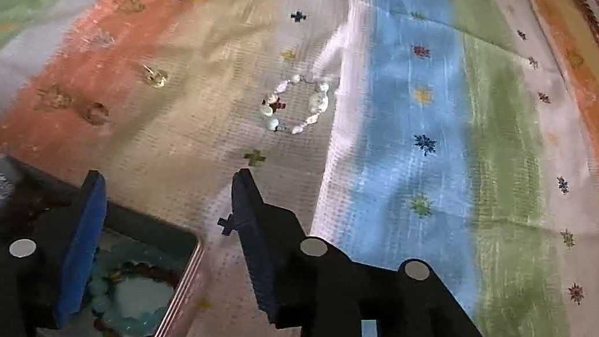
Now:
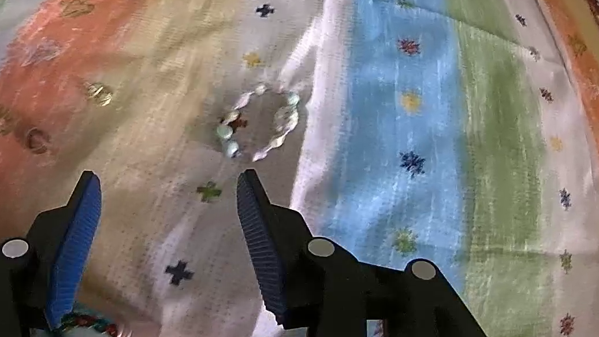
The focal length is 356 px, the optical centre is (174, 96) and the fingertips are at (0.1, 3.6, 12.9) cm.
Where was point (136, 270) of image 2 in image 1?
[190, 223]
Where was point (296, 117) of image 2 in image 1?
[326, 101]
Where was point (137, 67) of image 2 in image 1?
[187, 57]
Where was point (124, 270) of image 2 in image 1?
[179, 223]
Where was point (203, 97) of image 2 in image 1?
[247, 83]
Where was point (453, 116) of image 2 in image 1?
[458, 109]
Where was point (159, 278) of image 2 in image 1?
[212, 229]
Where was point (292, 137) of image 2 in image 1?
[324, 116]
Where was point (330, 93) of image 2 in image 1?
[354, 85]
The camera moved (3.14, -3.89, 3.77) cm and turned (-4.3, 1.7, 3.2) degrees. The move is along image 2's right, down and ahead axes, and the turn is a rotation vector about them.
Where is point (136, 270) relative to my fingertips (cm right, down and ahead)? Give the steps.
Same point in image 1: (190, 223)
Lens distortion: too large to triangulate
Estimated depth ≈ 19.8 cm
Right of the camera ≈ -2.3 cm
Down from the camera ≈ 10.6 cm
From the fingertips = (right, down, depth) - fingertips = (-2.3, 10.6, 19.8) - (0.1, 3.6, 12.9) = (-2.4, 7.0, 6.9) cm
Between the fingers? no
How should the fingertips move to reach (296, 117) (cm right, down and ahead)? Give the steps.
Same point in image 1: (326, 101)
Lens distortion: small
Without the rotation = (326, 101) rotated by (4.3, -1.7, -3.2) degrees = (313, 66)
Parallax in y = 66 - 117 = -51 px
Pixels from centre = 66 - 96 = -30 px
Depth = (focal length × move down - pixels from centre × move ahead) / parallax = (356 × (-3.89) - (-30) × 3.77) / (-51) = (-1384.84 - (-113.1)) / (-51) = -1271.74 / (-51) = 24.9 cm
Right of the camera ≈ 8.9 cm
Down from the camera ≈ 1.5 cm
From the fingertips = (right, down, depth) - fingertips = (8.9, 1.5, 24.9) - (0.1, 3.6, 12.9) = (8.8, -2.1, 12.0) cm
Between the fingers? no
